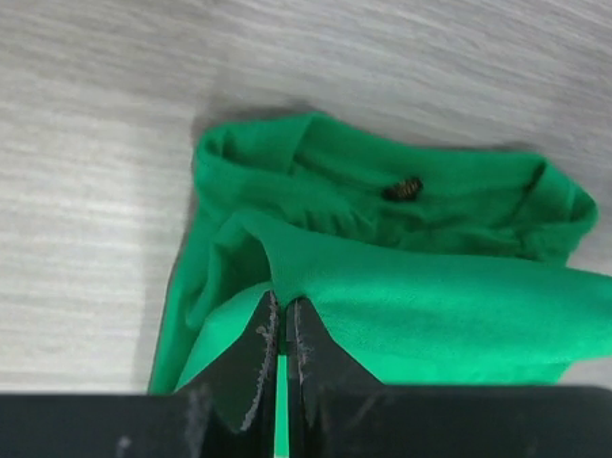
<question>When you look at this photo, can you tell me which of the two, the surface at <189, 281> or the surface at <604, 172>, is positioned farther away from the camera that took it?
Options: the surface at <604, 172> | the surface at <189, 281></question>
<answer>the surface at <604, 172></answer>
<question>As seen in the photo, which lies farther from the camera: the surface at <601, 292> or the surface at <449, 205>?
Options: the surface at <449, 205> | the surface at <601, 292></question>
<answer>the surface at <449, 205></answer>
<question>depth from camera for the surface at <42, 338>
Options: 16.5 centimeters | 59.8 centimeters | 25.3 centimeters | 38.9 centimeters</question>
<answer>25.3 centimeters</answer>
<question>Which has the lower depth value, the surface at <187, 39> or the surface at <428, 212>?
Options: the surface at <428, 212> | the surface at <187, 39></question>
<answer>the surface at <187, 39></answer>
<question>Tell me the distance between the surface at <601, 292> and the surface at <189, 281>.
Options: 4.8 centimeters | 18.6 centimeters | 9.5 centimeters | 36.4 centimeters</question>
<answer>18.6 centimeters</answer>
